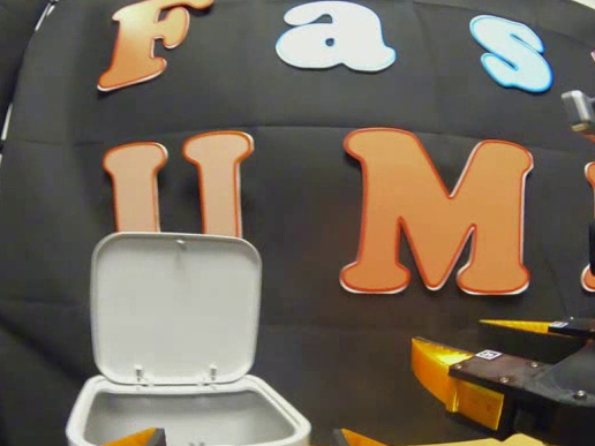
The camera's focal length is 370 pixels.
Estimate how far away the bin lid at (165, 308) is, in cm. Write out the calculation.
True span ≈ 20.9 cm
Endpoints: (91, 306), (258, 311)
Apparent span = √((258 − 91)² + (311 − 306)²) = 167 px
Distance from the camera = focal length × true span ÷ apparent span = 370 × 20.9 ÷ 167 = 46.3 cm
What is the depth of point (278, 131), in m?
0.658
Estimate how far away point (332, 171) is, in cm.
63.2
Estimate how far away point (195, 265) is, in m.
0.446
